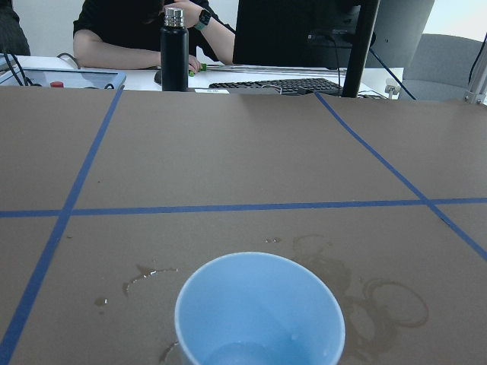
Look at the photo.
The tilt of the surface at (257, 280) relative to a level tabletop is 84°.
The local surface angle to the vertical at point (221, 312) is 7°.
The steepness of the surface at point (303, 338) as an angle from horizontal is 81°.
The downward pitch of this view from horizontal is 31°.
